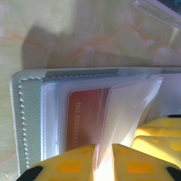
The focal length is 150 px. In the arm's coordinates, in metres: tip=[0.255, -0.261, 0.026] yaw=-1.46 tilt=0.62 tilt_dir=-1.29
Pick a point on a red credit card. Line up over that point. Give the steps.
Red credit card: at (84, 121)
Spot straight below the gripper: (100, 138)
Gap right in the image ≈ -0.010 m
Gap up in the image ≈ 0.017 m
Image right, in the arm's axes = (cos(yaw), sin(yaw)) = (cos(-1.46), sin(-1.46)) = (0.111, -0.994)
Image up, in the arm's axes = (-sin(yaw), cos(yaw)) = (0.994, 0.111)
Move = gap right · image right + gap up · image up = -0.010 · (0.111, -0.994) + 0.017 · (0.994, 0.111) = (0.016, 0.012) m
New position = tip + move = (0.255, -0.261) + (0.016, 0.012) = (0.271, -0.249) m
Distance to move = √(0.016² + 0.012²) = 0.02000 m
Lined up to begin with (within 0.02 m)? 0.02000 ≥ 0.02, so no
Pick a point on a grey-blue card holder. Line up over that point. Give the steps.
Grey-blue card holder: at (29, 118)
Spot straight below the gripper: (100, 138)
Gap right in the image ≈ -0.036 m
Gap up in the image ≈ 0.025 m
Image right, in the arm's axes = (cos(yaw), sin(yaw)) = (cos(-1.46), sin(-1.46)) = (0.111, -0.994)
Image up, in the arm's axes = (-sin(yaw), cos(yaw)) = (0.994, 0.111)
Move = gap right · image right + gap up · image up = -0.036 · (0.111, -0.994) + 0.025 · (0.994, 0.111) = (0.021, 0.039) m
New position = tip + move = (0.255, -0.261) + (0.021, 0.039) = (0.276, -0.222) m
Distance to move = √(0.021² + 0.039²) = 0.044 m
Lined up to begin with (within 0.02 m)? 0.044 ≥ 0.02, so no
